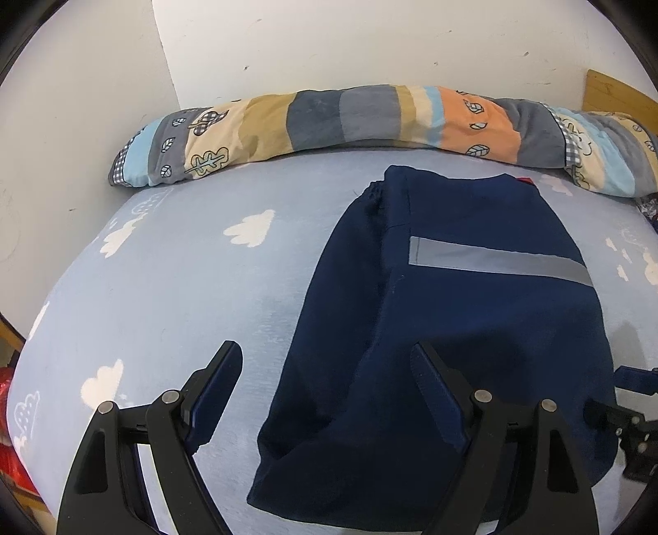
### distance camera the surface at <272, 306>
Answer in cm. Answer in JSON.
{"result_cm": 23.3}

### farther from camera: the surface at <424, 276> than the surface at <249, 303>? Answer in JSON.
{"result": false}

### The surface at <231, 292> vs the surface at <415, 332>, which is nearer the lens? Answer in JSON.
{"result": "surface at <415, 332>"}

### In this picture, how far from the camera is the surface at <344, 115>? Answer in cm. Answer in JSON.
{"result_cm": 41.2}

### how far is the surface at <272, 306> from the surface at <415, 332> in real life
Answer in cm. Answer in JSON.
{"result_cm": 13.7}

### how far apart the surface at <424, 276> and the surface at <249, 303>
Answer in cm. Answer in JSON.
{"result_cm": 16.4}

